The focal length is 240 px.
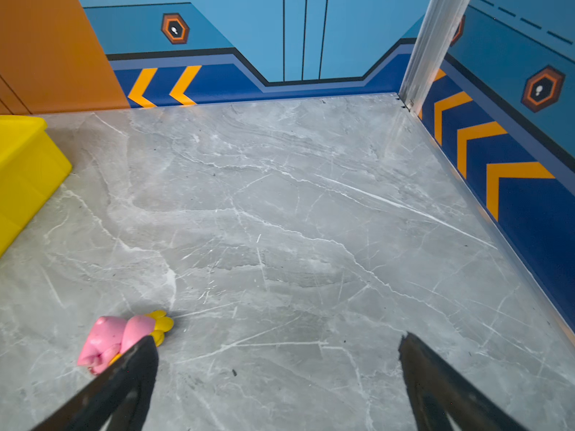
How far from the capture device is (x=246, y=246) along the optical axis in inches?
11.44

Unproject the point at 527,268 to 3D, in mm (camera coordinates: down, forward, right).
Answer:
(65, 337, 316)

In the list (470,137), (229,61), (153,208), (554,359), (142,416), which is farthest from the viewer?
(229,61)

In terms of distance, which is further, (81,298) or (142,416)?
(81,298)

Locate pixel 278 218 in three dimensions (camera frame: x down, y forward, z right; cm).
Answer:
(0.2, 31.5, -1.2)

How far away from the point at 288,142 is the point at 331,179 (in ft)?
0.329

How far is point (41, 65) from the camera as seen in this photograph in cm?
42.0

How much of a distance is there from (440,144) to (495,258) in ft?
0.856

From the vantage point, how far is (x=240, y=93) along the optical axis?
49.8 cm

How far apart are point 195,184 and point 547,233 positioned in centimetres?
45.4

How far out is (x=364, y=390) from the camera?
214 mm

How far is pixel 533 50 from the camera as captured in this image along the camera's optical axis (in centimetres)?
30.2

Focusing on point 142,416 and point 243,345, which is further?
point 243,345

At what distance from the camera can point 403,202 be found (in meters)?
0.331

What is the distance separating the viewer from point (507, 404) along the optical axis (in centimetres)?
21.1

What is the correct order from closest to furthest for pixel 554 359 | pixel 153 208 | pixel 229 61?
pixel 554 359 < pixel 153 208 < pixel 229 61

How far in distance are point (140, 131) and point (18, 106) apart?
30.0 cm

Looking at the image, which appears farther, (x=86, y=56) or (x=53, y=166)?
(x=86, y=56)

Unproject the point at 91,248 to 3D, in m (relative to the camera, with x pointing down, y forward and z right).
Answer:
(0.037, 0.287, -0.235)

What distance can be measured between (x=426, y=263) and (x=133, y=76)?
568mm

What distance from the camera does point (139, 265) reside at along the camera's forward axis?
0.275 m

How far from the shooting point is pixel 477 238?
30.1 cm

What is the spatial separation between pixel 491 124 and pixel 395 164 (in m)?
0.147
